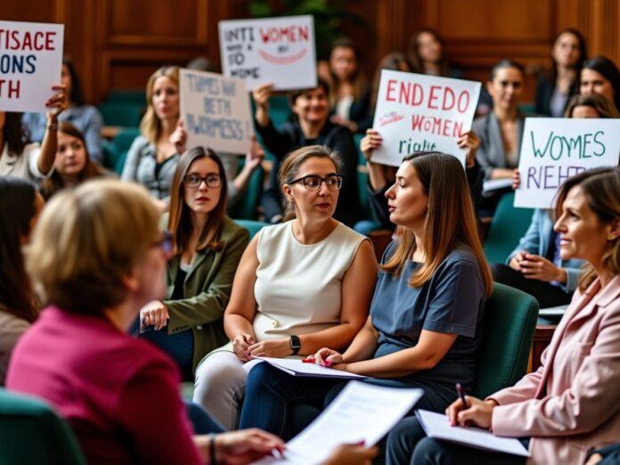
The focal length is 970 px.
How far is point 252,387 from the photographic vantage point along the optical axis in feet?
9.35

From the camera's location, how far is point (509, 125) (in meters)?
5.08

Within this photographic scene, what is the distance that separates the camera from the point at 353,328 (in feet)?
10.1

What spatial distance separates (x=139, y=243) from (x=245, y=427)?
4.55 ft

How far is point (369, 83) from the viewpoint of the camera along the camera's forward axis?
7629mm

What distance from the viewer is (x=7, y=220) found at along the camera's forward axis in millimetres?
2016

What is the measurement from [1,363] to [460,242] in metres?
1.35

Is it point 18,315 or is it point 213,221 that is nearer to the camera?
point 18,315

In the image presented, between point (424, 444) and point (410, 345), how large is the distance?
51 cm

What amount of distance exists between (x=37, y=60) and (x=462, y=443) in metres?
2.49

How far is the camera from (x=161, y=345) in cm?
337

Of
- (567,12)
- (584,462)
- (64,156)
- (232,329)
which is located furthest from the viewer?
(567,12)

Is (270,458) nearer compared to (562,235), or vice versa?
(270,458)

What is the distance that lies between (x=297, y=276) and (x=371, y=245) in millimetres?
268

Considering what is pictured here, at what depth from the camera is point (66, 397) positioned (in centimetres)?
159

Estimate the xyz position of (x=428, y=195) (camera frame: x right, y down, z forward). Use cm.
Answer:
(35, -11, 283)

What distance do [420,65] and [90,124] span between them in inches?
87.2

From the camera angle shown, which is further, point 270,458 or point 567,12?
point 567,12

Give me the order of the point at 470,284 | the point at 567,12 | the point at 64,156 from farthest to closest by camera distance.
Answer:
the point at 567,12, the point at 64,156, the point at 470,284

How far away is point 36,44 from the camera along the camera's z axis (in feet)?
12.8

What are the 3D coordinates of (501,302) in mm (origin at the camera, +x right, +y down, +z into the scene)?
(535, 195, 2699)

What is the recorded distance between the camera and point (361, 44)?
25.1 ft

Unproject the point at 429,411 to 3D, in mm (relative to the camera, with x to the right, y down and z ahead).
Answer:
(311, 465, 2510)
